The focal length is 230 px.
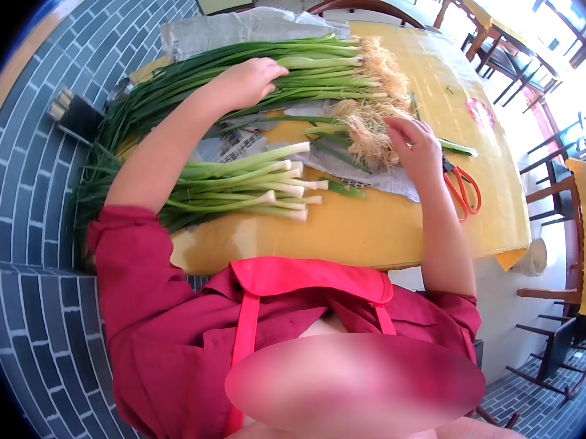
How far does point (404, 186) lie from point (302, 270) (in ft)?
0.76

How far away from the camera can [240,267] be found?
0.27 m

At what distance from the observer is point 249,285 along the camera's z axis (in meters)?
0.24

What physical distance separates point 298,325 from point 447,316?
0.711ft

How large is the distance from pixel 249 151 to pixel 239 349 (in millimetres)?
330

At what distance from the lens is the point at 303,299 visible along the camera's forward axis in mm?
247

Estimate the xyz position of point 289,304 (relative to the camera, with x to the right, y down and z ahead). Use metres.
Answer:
(-0.005, 0.092, 0.230)

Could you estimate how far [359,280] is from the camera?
28.2 centimetres

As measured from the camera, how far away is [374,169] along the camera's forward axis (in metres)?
0.36

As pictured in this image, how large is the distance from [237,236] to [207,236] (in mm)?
60

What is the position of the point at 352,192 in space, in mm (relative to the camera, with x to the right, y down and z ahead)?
(97, -44, 358)

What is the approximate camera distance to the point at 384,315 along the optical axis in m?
0.23

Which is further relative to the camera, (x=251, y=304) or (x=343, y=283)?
(x=343, y=283)

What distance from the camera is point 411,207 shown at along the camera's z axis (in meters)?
0.35

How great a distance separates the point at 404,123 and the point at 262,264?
276mm

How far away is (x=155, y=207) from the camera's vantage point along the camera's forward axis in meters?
0.27

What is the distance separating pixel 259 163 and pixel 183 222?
0.592ft

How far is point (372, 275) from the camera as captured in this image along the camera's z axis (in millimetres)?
310

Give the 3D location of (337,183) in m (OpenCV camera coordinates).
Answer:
(0.073, -0.060, 0.365)
